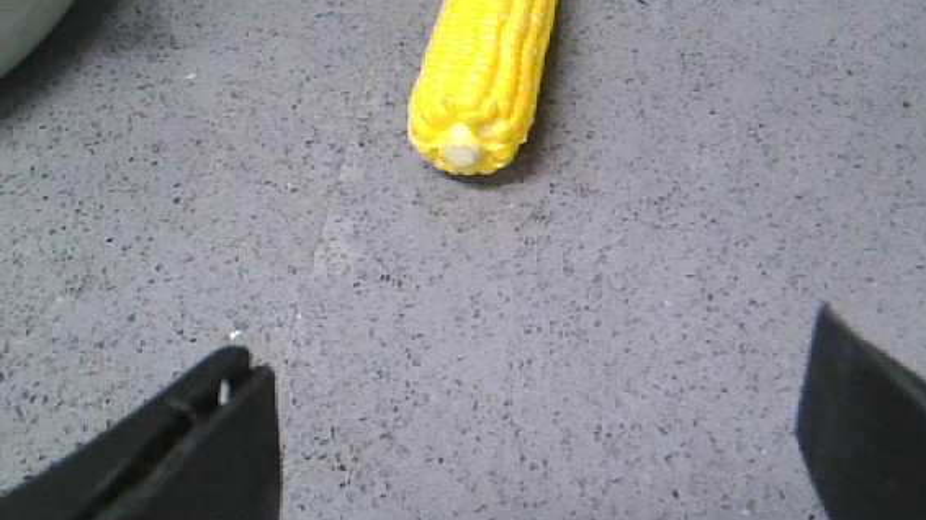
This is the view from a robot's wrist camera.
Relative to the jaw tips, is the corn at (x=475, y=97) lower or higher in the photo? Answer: higher
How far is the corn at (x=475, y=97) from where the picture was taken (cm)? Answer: 29.4 cm
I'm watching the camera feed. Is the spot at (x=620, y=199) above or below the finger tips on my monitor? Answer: above
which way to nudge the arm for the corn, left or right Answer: left
